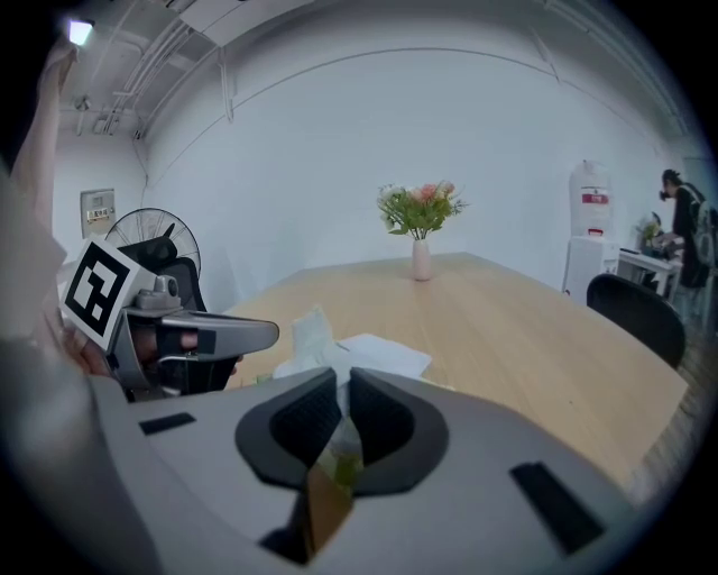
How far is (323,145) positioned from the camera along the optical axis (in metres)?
0.783

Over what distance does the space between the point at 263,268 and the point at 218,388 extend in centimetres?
114.1

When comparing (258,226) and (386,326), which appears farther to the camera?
(258,226)

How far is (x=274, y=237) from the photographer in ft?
3.356

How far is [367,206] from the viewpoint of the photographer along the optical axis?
862mm

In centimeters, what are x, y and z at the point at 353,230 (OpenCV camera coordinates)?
(-0.3, -31.2, 91.7)

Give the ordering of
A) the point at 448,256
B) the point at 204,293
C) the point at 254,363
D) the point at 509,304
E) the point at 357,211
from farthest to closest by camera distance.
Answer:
1. the point at 204,293
2. the point at 357,211
3. the point at 448,256
4. the point at 509,304
5. the point at 254,363

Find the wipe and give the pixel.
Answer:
(312, 334)

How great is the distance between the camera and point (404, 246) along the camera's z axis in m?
0.894

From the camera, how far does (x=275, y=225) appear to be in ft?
3.254

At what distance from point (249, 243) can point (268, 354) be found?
1.094 metres

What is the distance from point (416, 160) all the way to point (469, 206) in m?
0.371

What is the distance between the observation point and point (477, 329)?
23.9 centimetres

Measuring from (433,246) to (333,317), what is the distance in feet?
2.454

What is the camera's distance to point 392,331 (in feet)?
0.927

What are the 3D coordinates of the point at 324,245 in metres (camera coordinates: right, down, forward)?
(-0.176, -0.245, 0.977)

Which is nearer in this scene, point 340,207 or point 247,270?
point 340,207

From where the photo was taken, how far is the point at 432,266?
25.00 inches
